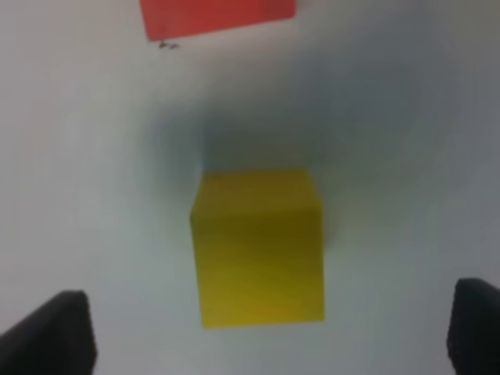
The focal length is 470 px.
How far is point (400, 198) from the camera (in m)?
0.183
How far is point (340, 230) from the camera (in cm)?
18.9
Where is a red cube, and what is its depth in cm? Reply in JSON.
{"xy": [215, 16], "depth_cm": 13.0}
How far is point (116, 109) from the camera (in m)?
0.177
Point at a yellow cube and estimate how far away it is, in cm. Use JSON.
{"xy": [259, 247], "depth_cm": 15.1}
